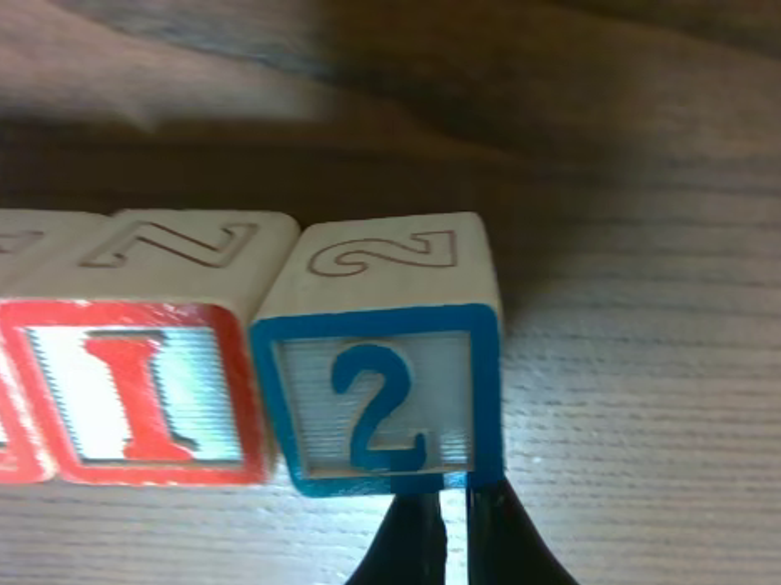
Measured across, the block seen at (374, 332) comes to 3 centimetres.
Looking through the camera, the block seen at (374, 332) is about 6 centimetres away.
